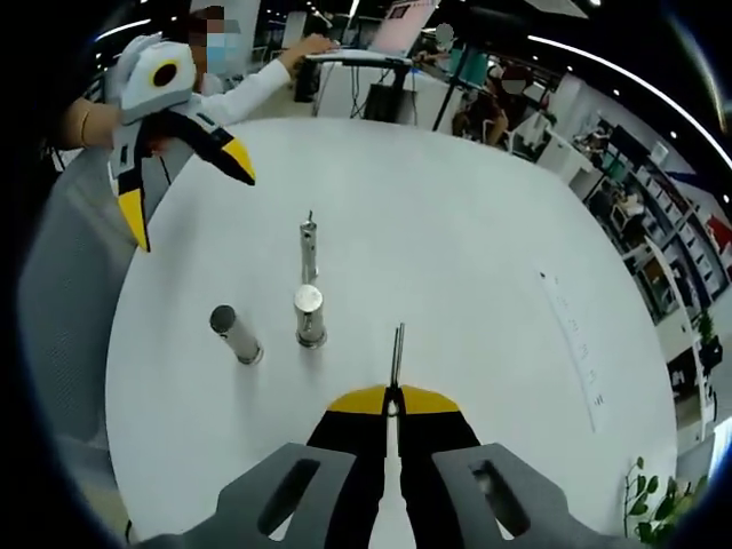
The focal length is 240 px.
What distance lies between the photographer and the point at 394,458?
15.1 cm

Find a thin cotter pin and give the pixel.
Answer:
(398, 349)

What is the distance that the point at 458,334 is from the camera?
0.751 feet

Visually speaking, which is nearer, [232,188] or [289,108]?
[232,188]

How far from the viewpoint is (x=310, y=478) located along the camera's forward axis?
0.140ft

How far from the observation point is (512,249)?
0.332m

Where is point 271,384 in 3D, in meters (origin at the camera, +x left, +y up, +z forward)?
(0.088, -0.085, 0.164)

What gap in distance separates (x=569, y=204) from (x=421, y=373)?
748 mm

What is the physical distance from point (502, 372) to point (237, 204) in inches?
14.53

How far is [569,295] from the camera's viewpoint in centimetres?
31.2

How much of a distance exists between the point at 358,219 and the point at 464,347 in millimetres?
191

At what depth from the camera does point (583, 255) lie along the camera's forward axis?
16.07 inches

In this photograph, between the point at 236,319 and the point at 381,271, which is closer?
the point at 236,319

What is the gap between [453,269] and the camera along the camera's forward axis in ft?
0.910

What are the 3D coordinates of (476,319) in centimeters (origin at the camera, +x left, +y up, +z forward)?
(-10.2, -4.4, 24.4)

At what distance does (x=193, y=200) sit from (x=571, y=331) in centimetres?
57.3

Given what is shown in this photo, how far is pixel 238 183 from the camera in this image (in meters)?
0.283

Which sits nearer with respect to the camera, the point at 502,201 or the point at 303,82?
the point at 502,201
